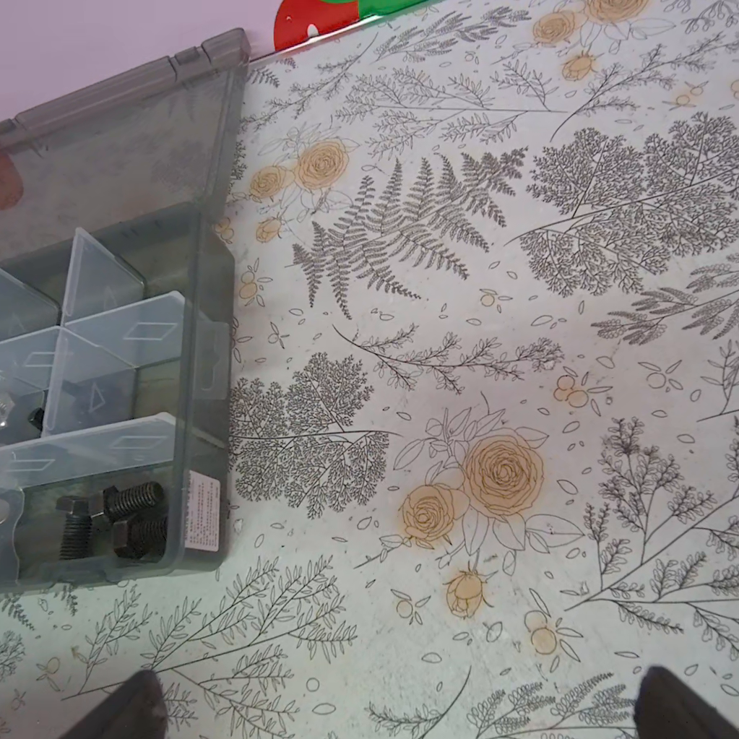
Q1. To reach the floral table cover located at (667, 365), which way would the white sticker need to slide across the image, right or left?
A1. right

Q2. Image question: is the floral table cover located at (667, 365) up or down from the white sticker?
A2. up

